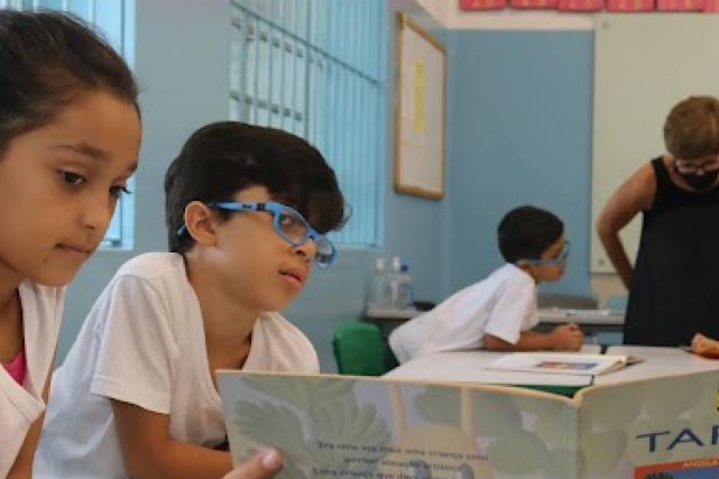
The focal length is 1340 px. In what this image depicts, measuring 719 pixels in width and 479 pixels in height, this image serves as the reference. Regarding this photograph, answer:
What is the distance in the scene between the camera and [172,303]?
189 cm

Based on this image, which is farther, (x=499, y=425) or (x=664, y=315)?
(x=664, y=315)

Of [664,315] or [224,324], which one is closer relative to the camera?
[224,324]

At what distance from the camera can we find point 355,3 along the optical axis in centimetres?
518

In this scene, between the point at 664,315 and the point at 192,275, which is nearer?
the point at 192,275

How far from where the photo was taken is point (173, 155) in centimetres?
317

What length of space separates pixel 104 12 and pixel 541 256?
6.37 feet

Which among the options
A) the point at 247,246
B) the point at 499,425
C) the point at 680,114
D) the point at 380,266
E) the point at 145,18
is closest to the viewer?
the point at 499,425

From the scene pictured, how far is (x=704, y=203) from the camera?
4.17 metres

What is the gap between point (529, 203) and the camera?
21.1ft

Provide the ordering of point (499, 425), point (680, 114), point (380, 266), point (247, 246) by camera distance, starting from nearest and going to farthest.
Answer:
point (499, 425) < point (247, 246) < point (680, 114) < point (380, 266)

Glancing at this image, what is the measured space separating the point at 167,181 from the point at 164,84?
1118 millimetres

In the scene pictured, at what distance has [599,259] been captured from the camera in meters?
6.27

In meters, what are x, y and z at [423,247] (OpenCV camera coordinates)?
(0.29, 0.04, 6.11)

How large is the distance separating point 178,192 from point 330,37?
2.93 metres

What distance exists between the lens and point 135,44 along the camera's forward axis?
118 inches

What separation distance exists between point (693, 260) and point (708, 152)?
0.41 metres

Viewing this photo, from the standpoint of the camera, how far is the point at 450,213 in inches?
257

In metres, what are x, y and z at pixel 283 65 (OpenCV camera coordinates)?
(-0.24, -0.54, 4.30)

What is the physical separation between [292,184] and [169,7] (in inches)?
52.5

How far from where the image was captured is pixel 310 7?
15.1ft

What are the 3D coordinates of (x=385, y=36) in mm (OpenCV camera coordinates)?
(105, -792, 5355)

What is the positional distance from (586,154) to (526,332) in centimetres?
226
